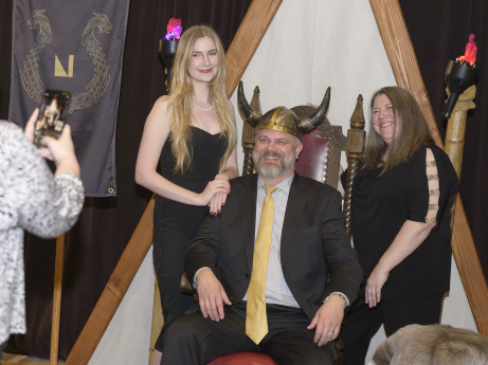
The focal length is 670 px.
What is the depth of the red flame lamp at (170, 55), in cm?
366.8
